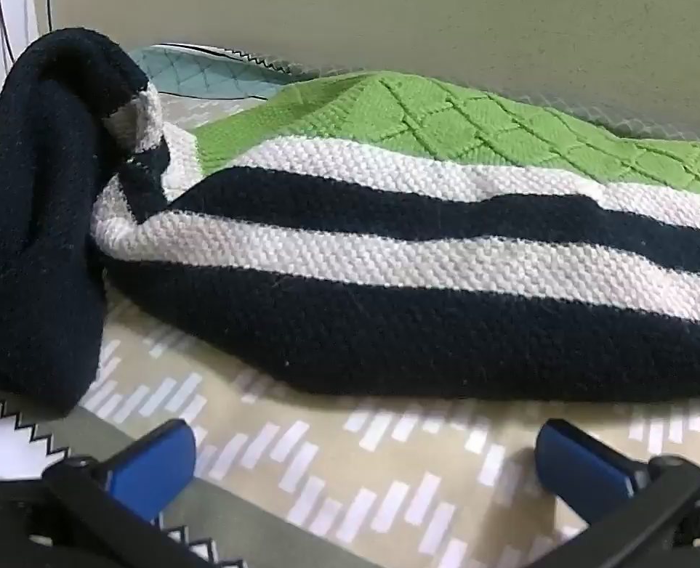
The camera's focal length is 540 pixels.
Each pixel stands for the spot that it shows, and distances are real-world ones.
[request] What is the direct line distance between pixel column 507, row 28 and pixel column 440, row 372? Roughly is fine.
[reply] I'd say 0.37 m.
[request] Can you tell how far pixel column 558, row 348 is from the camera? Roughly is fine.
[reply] It's about 0.15 m away.
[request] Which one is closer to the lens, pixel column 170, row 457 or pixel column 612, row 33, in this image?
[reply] Looks like pixel column 170, row 457.
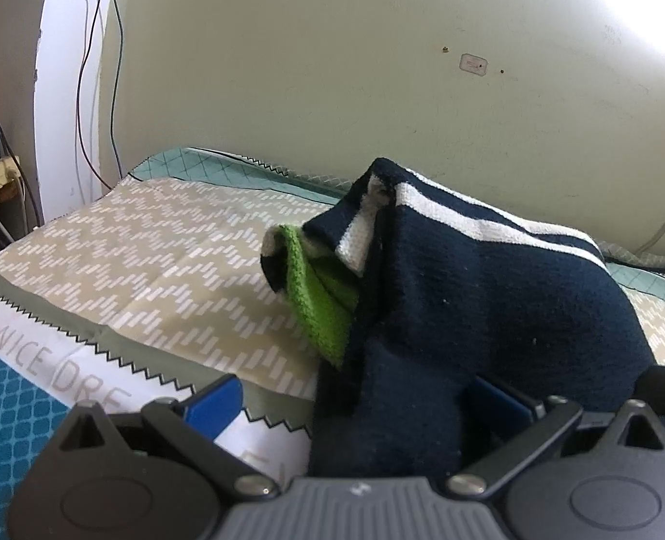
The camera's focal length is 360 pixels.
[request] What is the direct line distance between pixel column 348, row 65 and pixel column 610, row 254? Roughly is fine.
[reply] I'd say 0.43 m.
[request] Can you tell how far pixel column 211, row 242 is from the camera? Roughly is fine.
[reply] It's about 0.28 m away.
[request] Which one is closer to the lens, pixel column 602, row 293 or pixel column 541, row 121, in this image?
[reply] Looks like pixel column 602, row 293.
